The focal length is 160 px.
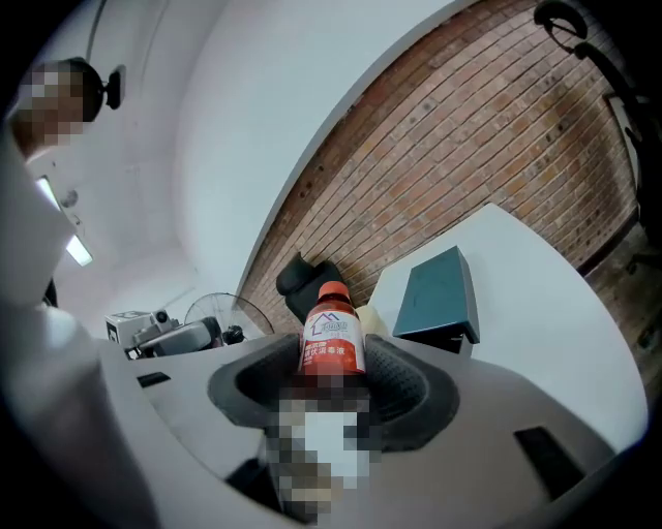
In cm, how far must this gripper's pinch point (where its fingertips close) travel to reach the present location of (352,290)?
97.2

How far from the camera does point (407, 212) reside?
26.51 inches

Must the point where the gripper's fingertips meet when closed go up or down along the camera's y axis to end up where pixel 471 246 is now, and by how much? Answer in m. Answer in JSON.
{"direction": "up", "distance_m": 0.100}

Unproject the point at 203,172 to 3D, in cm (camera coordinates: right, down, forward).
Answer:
(-113.1, -78.6, 103.3)

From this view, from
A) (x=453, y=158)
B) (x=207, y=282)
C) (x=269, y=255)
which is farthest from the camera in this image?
(x=207, y=282)

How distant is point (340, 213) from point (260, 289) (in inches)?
53.75

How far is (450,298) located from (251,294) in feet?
6.898

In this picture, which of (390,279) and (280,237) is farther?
(280,237)

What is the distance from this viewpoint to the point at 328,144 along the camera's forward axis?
67.5 centimetres

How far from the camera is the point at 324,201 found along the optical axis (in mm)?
846

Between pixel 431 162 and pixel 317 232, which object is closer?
pixel 431 162

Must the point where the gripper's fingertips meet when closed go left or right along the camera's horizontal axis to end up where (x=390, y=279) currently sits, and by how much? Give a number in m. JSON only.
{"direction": "right", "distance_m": 0.277}

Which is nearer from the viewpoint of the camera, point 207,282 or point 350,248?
point 350,248

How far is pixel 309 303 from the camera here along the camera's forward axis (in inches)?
40.45

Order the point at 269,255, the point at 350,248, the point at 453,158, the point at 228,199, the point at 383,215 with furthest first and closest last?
the point at 269,255
the point at 228,199
the point at 350,248
the point at 383,215
the point at 453,158

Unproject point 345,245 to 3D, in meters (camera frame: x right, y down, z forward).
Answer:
(0.082, -0.094, 0.911)

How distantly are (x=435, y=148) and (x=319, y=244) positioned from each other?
80.5cm

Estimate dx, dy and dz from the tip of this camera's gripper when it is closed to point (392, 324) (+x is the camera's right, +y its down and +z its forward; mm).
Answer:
(187, 137, 324)

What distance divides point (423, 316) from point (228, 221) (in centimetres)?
144.0

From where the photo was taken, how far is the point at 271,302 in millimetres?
1698

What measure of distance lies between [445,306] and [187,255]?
11.854 ft

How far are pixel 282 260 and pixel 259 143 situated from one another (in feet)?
2.805

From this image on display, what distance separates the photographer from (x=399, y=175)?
61.2cm

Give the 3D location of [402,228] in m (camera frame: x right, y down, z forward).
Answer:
(0.345, -0.159, 0.718)

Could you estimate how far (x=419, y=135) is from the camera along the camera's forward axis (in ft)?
1.620

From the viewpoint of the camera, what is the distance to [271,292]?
5.240ft

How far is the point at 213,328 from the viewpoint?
0.448ft
